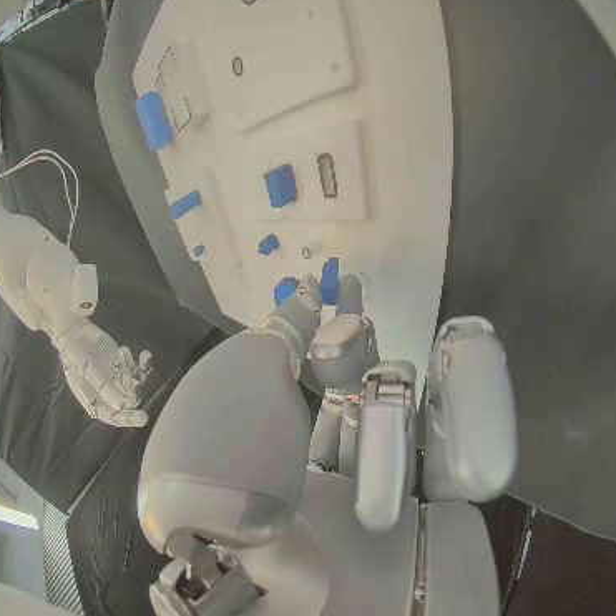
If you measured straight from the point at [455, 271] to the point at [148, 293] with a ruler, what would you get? 128.1cm
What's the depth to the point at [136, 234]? 89.9cm
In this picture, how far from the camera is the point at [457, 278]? 13.0cm
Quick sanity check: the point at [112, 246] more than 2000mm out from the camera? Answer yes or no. No
